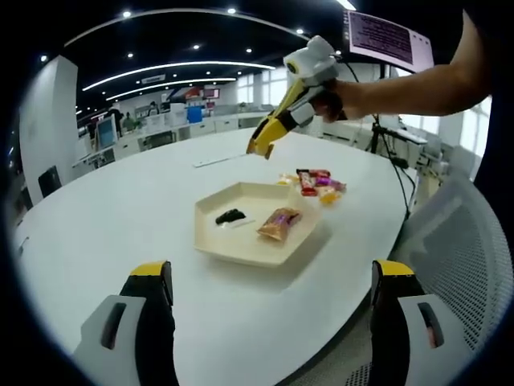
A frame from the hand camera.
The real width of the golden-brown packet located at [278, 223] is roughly 3.7cm.
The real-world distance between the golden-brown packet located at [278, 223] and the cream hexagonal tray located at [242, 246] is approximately 6.6cm.
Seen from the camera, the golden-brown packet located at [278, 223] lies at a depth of 26.2cm.
